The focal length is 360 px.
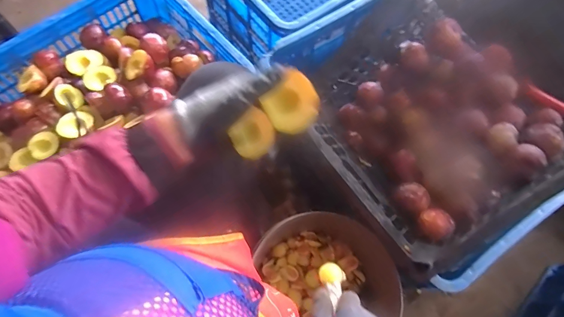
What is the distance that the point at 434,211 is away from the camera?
0.607m

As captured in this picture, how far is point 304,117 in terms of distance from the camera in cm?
39.4

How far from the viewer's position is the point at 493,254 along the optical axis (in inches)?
22.66

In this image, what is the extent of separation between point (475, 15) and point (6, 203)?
799 mm

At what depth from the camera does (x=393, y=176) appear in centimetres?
62.2

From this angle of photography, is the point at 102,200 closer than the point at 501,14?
Yes

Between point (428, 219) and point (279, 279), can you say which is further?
point (279, 279)

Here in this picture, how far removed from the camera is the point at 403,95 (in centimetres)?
68.0

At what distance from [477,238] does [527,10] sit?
0.432 meters

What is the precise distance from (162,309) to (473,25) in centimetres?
75.3

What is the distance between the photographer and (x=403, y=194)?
60.8 cm

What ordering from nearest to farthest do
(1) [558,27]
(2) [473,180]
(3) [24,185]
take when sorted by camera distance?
(3) [24,185] < (2) [473,180] < (1) [558,27]

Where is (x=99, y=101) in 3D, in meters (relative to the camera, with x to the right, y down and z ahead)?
(-0.330, -0.103, 0.649)

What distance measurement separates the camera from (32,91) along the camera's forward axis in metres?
0.655

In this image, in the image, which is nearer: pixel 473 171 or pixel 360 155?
pixel 473 171

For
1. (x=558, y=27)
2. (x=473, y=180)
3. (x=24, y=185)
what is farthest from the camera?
(x=558, y=27)

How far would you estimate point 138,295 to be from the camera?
25.4 centimetres

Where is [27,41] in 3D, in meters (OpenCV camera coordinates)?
(-0.471, -0.217, 0.667)

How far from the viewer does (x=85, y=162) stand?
1.136 feet

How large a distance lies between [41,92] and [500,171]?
79.9 cm

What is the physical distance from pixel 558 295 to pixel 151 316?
2.847 feet

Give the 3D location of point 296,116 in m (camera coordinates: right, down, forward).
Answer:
(0.016, -0.045, 0.393)

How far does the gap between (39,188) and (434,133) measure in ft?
1.895
